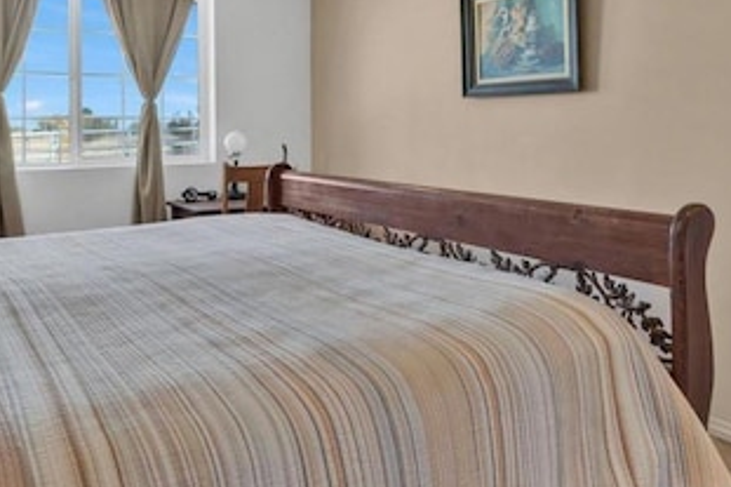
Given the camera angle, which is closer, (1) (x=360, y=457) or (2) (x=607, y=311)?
(1) (x=360, y=457)

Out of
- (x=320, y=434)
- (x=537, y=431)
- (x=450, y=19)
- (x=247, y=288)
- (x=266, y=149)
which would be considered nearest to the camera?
(x=320, y=434)

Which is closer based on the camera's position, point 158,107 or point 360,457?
point 360,457

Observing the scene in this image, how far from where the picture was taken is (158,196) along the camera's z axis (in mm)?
4061

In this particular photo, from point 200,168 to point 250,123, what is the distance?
0.49m

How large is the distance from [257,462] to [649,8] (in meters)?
2.62

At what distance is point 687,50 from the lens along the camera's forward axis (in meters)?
2.74

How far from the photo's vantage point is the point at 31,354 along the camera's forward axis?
1.16 meters

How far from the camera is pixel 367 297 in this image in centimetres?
158

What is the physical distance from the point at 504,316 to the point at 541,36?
218 centimetres

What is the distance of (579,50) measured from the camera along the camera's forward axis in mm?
3065

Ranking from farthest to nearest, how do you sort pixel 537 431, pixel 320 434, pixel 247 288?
pixel 247 288
pixel 537 431
pixel 320 434

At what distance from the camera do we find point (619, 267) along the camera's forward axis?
1665 millimetres

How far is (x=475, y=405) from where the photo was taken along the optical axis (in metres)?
1.24

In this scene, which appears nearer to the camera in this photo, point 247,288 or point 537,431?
point 537,431

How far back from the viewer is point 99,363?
1.13 meters

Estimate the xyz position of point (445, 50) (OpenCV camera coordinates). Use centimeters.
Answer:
(44, -112, 377)

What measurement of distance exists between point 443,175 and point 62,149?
2325mm

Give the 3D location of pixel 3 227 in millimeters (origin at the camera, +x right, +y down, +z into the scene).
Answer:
(-2065, -90, 3536)

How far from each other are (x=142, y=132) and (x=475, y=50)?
208 centimetres

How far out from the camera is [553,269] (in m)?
1.82

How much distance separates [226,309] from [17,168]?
286 centimetres

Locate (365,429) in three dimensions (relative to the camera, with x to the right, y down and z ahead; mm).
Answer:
(-9, 279, 1091)
